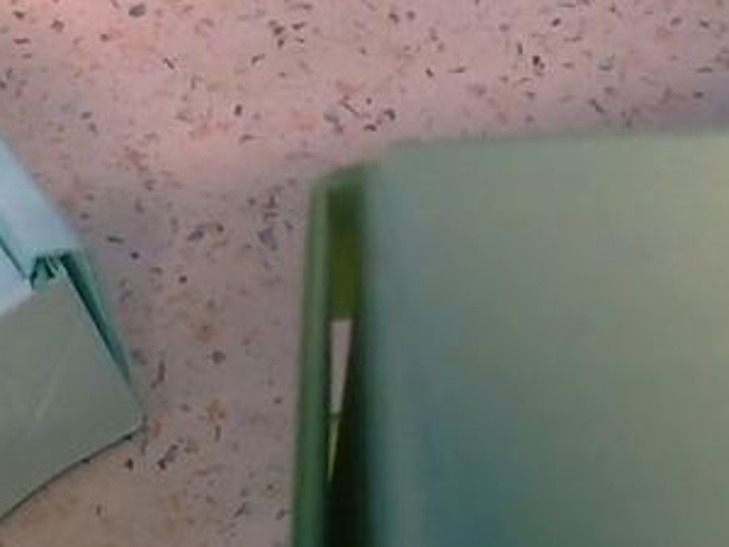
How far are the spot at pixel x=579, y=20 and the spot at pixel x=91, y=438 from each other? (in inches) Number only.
4.7
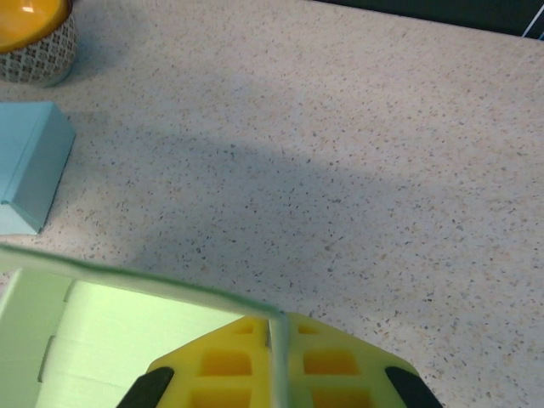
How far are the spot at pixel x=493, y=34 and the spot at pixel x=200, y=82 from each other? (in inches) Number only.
13.8
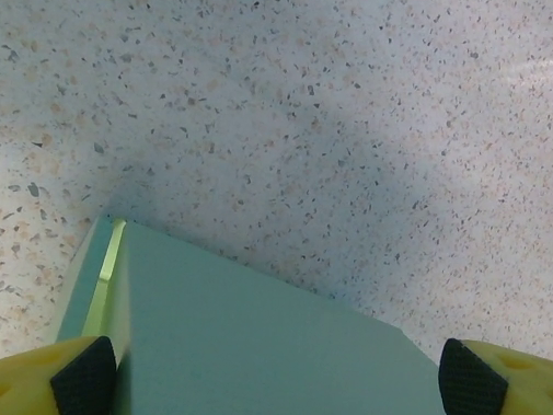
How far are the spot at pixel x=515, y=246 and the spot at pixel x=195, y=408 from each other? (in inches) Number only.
11.8
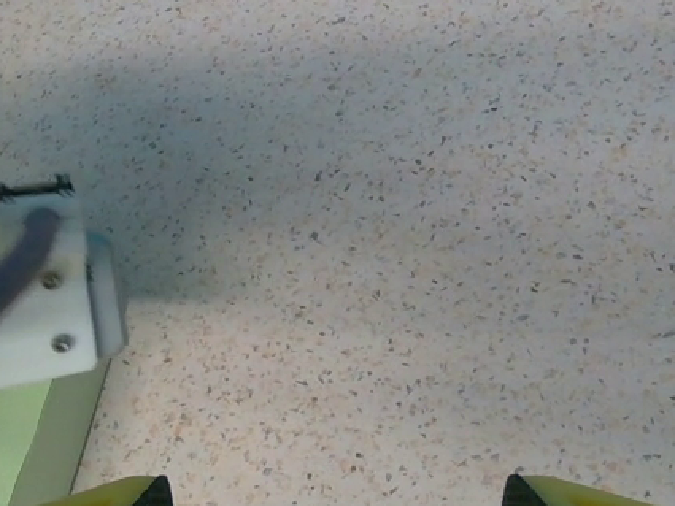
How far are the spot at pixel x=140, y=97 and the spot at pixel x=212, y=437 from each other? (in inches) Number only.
7.8
